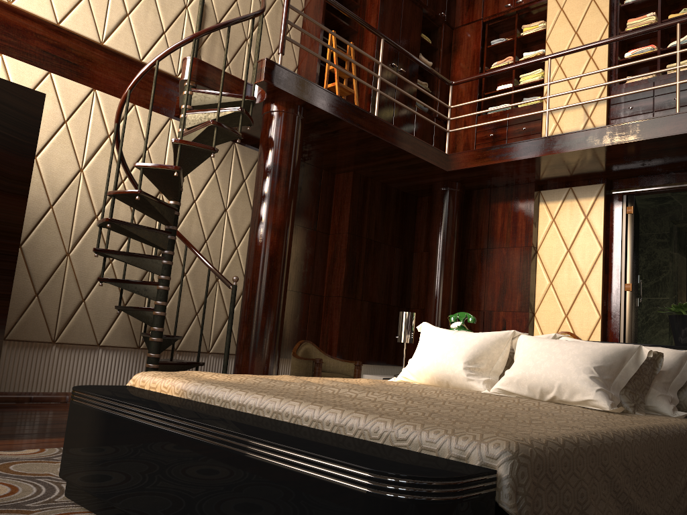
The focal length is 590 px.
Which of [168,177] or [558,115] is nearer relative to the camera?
[168,177]

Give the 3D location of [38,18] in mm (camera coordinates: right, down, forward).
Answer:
(-2012, -1578, 3925)

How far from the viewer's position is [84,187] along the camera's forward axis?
4.08m

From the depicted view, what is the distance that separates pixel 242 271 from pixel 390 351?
1881 millimetres

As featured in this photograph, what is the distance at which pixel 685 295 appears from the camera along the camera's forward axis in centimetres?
636

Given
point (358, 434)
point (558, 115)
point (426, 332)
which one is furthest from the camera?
point (558, 115)

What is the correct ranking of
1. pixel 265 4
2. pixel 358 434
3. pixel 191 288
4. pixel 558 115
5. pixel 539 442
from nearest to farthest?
pixel 539 442 → pixel 358 434 → pixel 265 4 → pixel 191 288 → pixel 558 115

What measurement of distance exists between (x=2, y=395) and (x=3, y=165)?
172cm

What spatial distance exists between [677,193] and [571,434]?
5.37m

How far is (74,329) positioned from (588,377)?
326cm

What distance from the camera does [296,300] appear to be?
215 inches

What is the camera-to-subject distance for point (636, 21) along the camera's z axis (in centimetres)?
544

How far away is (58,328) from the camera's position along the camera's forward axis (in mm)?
3918

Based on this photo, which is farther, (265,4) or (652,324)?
(652,324)

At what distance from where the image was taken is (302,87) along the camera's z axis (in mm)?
4175

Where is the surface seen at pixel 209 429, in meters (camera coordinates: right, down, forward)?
(-0.30, 0.38, 1.32)

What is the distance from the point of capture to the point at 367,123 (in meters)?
4.68

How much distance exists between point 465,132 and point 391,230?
1361mm

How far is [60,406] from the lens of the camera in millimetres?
3702

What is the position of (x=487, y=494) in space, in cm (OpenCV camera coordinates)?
(26, 42, 106)

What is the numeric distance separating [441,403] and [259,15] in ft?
10.7

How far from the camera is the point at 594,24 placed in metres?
5.53

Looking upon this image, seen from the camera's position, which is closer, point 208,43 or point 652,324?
point 208,43
